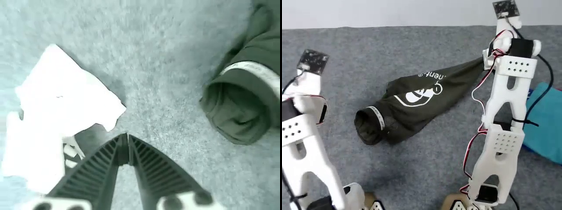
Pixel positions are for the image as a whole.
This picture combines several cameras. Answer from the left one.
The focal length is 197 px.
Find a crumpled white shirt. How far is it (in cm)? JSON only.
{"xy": [61, 105], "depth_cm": 23.1}
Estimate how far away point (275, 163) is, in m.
0.218
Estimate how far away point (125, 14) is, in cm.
26.6
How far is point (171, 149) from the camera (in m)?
0.248
